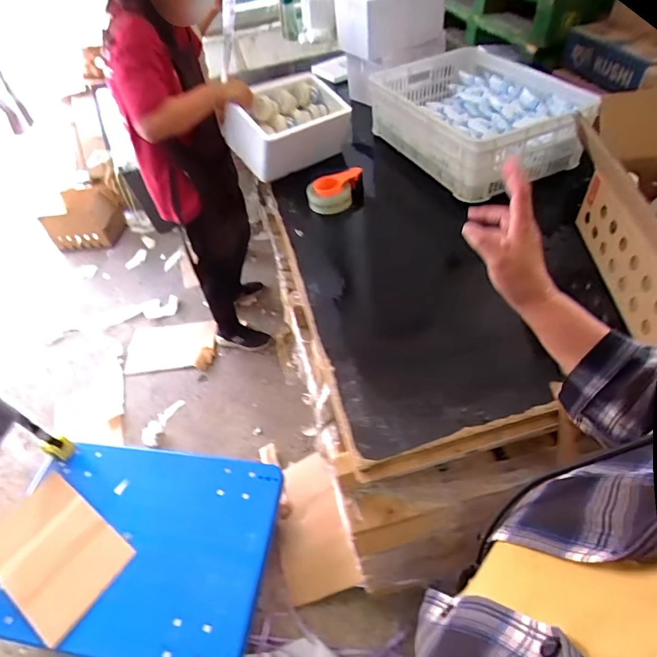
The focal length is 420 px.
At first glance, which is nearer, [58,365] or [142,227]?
[58,365]

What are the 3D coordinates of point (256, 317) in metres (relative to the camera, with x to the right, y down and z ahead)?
(-0.346, -0.050, 2.016)

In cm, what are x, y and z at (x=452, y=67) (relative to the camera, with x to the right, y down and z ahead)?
(43.6, -91.8, 148.8)

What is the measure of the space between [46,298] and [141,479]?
5.021ft

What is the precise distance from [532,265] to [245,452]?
137.9 cm

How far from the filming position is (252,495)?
51.45 inches

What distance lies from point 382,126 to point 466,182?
1.380 ft

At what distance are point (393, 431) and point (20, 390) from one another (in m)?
1.957

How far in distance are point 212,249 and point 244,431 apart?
0.730m

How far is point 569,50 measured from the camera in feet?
4.968

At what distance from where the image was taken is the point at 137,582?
1158mm

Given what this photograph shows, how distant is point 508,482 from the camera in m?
0.800

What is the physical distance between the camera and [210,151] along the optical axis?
4.538 feet

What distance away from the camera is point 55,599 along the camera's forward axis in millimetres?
1147

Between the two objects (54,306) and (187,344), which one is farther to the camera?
(54,306)

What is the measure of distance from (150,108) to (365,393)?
0.979 m

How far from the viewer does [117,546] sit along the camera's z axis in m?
1.239

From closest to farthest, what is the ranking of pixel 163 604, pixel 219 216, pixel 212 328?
pixel 163 604 < pixel 219 216 < pixel 212 328

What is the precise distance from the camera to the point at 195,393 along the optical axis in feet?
5.973

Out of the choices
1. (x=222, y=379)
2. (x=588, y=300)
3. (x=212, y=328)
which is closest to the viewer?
(x=588, y=300)

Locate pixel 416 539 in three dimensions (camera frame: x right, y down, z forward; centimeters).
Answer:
(18.4, 44.0, 87.9)

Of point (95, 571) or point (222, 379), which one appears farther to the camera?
point (222, 379)

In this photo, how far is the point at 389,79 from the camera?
1.395m
